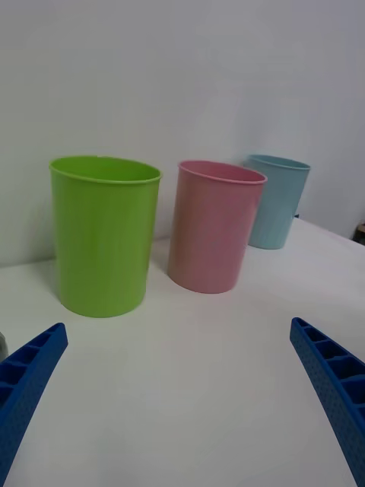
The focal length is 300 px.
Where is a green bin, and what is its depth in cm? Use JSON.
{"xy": [103, 236], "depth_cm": 40.5}
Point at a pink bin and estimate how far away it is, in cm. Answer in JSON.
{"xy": [213, 224], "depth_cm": 51.0}
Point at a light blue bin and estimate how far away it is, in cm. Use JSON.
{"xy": [274, 202], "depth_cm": 74.6}
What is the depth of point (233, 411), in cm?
34.1
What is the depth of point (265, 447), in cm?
30.7
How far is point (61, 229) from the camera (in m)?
0.420
